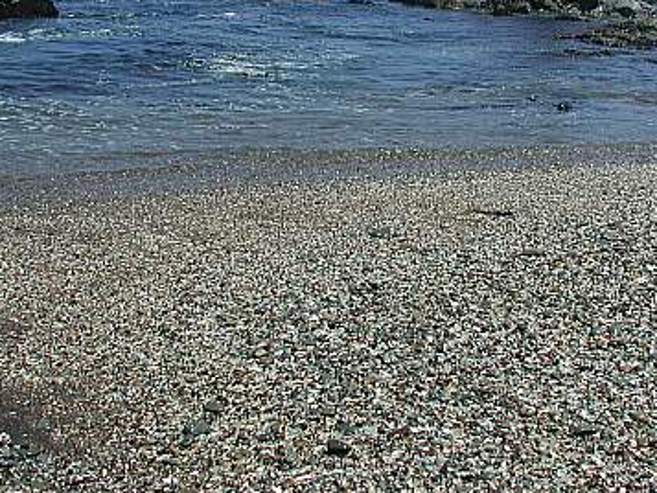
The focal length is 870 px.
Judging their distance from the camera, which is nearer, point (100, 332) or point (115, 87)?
point (100, 332)

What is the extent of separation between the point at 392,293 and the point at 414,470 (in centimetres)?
272

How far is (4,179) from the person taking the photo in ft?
41.1

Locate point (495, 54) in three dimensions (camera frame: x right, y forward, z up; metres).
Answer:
(6.63, 33.81, 7.61)

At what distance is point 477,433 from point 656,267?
12.0 feet

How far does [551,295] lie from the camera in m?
7.59

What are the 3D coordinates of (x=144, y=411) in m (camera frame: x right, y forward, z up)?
(-1.22, 5.89, -1.09)

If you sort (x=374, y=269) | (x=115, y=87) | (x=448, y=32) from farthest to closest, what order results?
(x=448, y=32)
(x=115, y=87)
(x=374, y=269)

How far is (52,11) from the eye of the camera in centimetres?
4761

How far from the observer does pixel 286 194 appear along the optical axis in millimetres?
11705

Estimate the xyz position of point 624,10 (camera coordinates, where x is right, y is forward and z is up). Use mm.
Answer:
(19726, 56328, 15739)

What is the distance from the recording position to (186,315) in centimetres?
736

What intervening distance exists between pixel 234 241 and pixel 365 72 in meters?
18.9

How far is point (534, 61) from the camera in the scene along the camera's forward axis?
31359mm

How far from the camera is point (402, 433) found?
551 cm

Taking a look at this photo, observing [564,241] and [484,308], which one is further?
[564,241]

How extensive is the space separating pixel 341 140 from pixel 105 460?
11214 millimetres

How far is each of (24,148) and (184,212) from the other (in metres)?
5.42

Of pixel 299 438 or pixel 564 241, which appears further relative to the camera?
pixel 564 241

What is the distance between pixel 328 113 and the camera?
1916cm

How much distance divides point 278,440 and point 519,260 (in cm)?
390

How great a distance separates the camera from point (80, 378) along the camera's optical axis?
635cm

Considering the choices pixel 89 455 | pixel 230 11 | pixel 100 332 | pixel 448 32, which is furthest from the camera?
pixel 230 11
